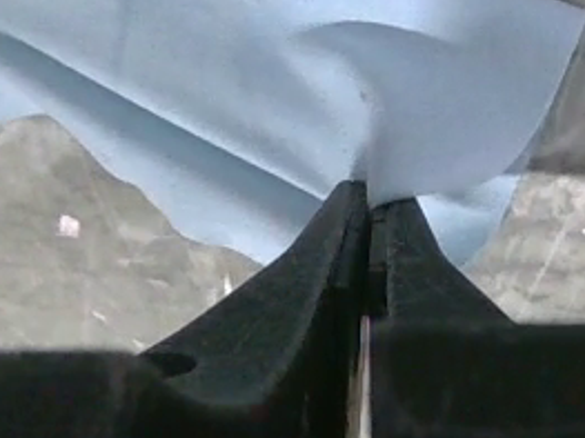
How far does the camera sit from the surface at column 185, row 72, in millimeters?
158
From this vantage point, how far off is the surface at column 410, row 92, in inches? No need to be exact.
6
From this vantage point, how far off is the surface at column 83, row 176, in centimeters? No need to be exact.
21
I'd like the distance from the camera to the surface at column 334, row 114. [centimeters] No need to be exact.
15
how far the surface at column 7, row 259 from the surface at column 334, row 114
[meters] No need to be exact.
0.13
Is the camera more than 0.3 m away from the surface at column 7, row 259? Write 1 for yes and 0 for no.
0
